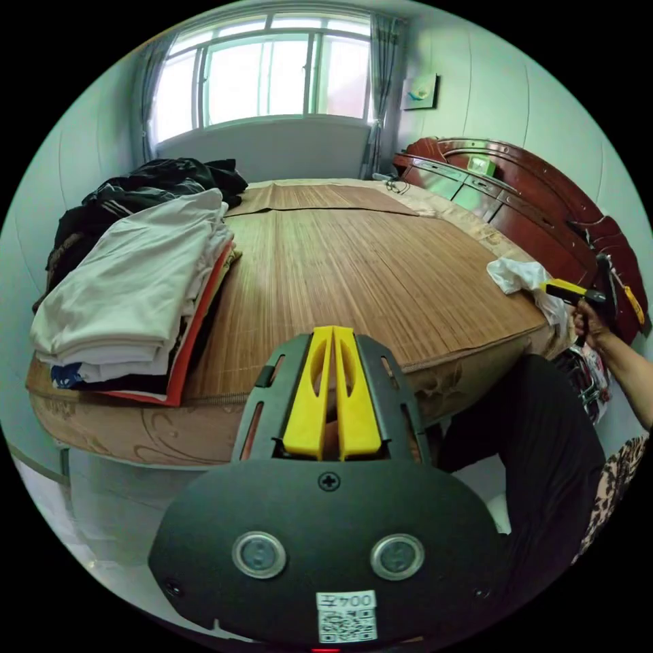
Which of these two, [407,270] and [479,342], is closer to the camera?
[479,342]

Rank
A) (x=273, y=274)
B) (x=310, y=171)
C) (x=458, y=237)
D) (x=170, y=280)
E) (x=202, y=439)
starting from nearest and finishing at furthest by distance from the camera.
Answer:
(x=170, y=280)
(x=202, y=439)
(x=273, y=274)
(x=458, y=237)
(x=310, y=171)

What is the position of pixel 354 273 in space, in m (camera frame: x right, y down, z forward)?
(0.061, -0.149, 0.462)

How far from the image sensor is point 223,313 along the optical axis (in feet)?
1.165

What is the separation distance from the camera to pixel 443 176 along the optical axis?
1110 millimetres

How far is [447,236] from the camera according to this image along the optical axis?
2.464 ft

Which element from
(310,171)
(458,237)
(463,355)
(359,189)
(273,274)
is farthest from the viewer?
(310,171)

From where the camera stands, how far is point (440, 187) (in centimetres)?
115.7

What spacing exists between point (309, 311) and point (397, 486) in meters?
0.342

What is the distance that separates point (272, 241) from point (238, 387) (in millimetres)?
482

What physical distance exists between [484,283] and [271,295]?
0.656m

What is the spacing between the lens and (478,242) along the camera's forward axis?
0.797 metres

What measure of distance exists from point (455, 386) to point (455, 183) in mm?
1610

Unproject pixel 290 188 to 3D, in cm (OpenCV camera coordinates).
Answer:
(-28.2, -104.1, 114.1)

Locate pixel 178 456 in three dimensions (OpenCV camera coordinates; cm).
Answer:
(-27.3, 22.3, 23.5)

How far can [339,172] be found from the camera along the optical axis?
6.569 ft

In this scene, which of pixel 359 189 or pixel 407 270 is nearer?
pixel 407 270

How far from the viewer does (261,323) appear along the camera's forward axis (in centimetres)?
34.3

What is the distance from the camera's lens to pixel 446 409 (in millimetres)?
383

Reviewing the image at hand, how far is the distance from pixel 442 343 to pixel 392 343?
108 millimetres

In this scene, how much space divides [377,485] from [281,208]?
100.3 centimetres

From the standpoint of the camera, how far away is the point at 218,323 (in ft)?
1.106

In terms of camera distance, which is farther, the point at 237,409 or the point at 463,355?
the point at 463,355
